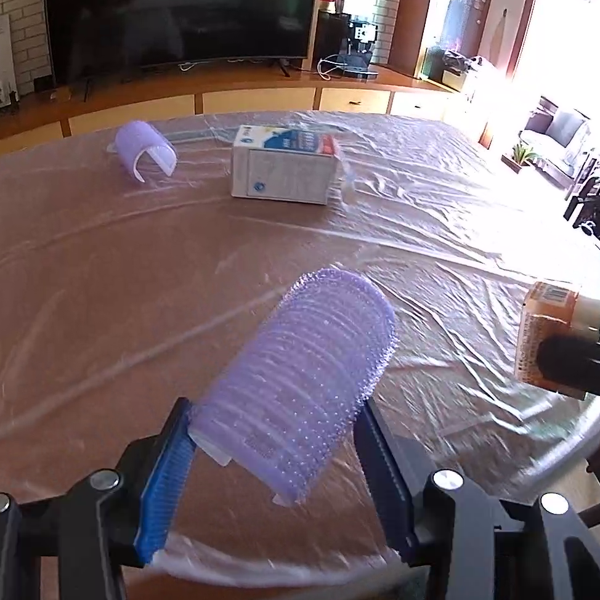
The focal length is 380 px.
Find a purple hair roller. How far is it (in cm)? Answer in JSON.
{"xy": [299, 388], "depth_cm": 10.5}
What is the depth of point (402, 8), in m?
1.725
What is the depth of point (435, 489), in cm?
7.3
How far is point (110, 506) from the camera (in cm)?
7.1
